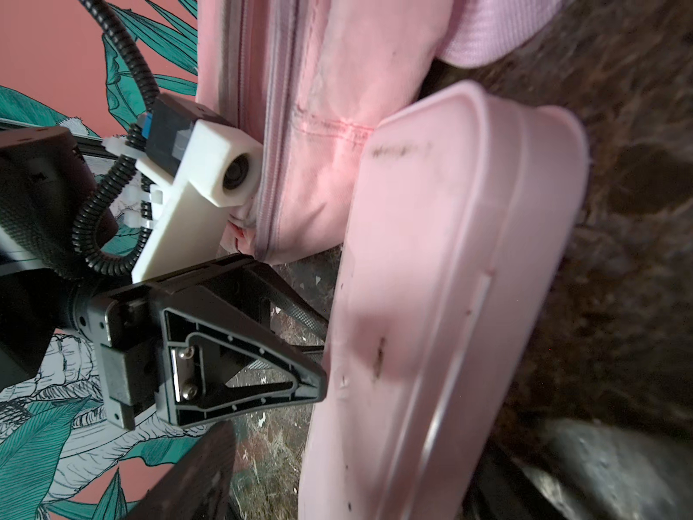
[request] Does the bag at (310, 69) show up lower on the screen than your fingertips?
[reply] no
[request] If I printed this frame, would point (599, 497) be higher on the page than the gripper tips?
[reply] no
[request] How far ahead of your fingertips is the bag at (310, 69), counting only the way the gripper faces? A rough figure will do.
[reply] about 3 inches
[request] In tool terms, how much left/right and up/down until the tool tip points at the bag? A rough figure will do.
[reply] 0 inches to the left, then 4 inches up
